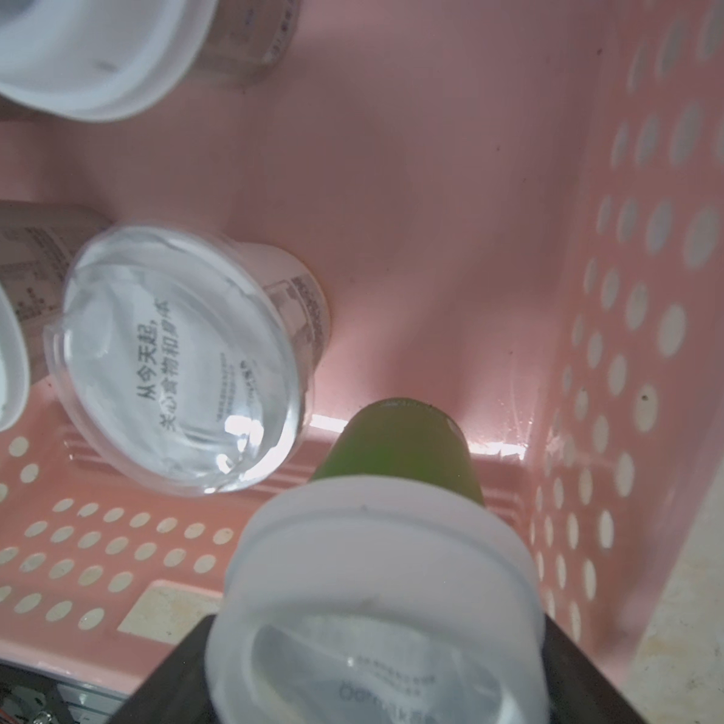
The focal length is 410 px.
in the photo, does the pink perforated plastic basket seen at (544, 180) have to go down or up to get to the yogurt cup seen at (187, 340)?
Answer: Down
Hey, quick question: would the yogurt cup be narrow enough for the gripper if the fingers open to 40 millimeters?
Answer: No
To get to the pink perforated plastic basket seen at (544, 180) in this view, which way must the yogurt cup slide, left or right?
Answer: Right
